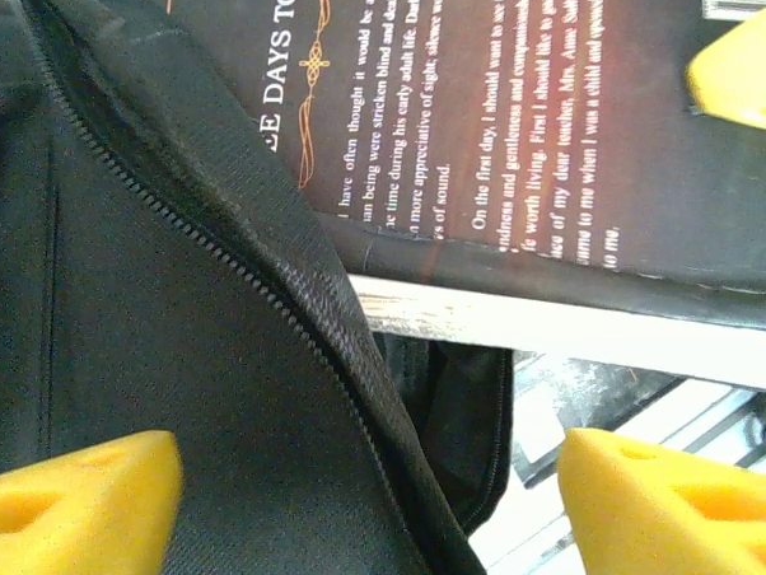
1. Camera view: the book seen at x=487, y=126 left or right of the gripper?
Pretty sure it's right.
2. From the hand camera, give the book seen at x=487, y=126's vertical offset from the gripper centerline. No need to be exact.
About 5 centimeters up.
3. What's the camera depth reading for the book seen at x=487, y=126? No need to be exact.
Depth: 14 centimeters.
